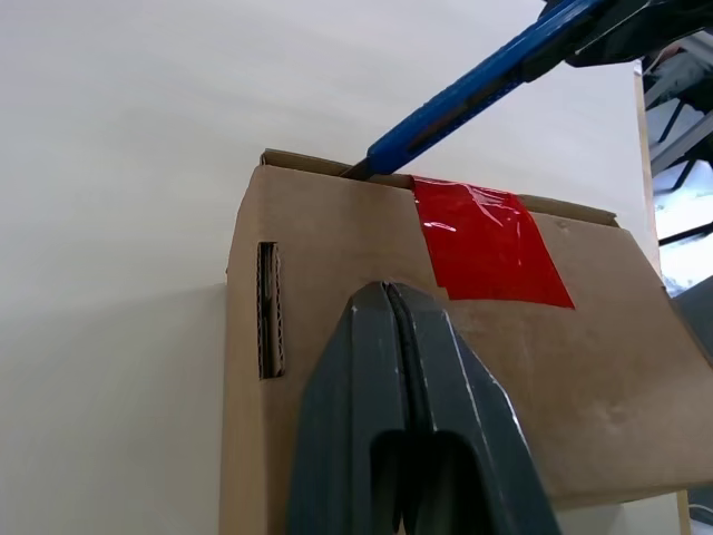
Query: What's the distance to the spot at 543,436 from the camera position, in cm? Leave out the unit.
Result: 9.5
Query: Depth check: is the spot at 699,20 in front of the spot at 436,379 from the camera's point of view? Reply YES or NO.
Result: NO.
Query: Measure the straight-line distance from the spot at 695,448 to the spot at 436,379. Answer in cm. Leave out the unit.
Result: 8.9
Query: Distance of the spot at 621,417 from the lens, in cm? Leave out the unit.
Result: 10.5
